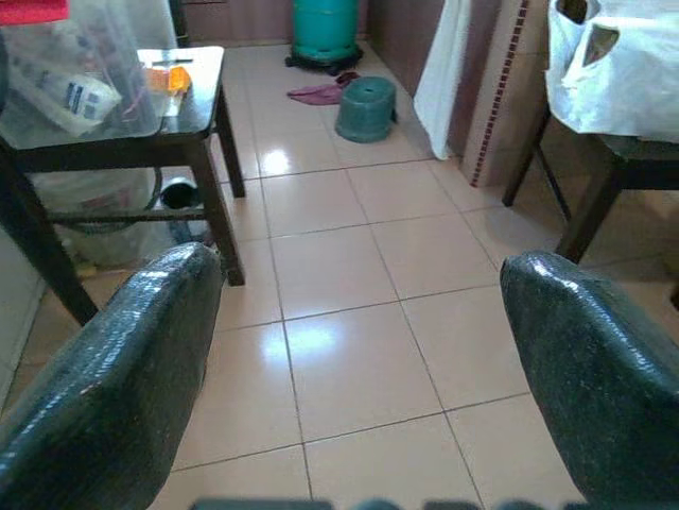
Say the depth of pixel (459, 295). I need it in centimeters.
102 centimeters or so.
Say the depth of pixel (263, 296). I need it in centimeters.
103 centimeters or so.
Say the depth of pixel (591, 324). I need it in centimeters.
7 centimeters or so.
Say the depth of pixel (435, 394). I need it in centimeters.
86 centimeters or so.
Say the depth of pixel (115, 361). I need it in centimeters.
6 centimeters or so.
